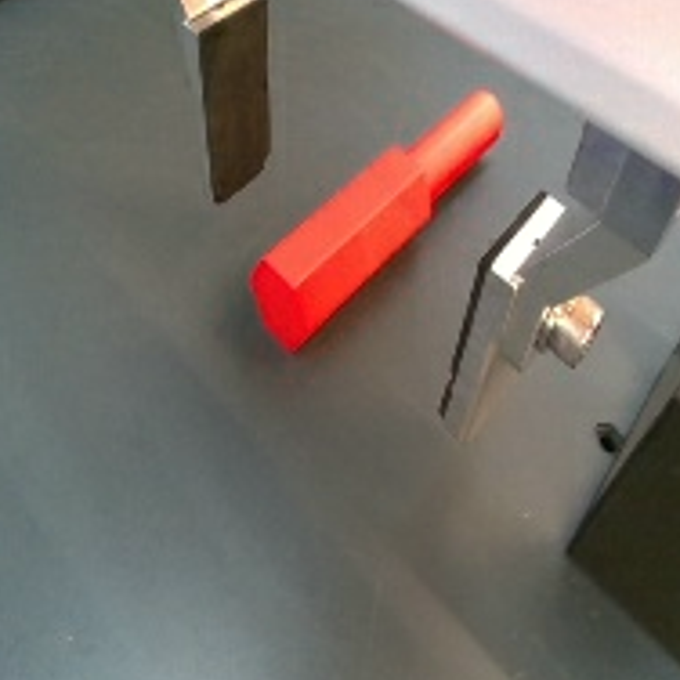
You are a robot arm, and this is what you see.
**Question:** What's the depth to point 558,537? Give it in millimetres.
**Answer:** roughly 138 mm

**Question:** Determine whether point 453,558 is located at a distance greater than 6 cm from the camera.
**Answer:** yes

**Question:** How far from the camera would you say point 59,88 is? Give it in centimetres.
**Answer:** roughly 21.2 cm

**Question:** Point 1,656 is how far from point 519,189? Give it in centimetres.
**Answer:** roughly 18.5 cm

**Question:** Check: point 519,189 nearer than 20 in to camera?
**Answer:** yes

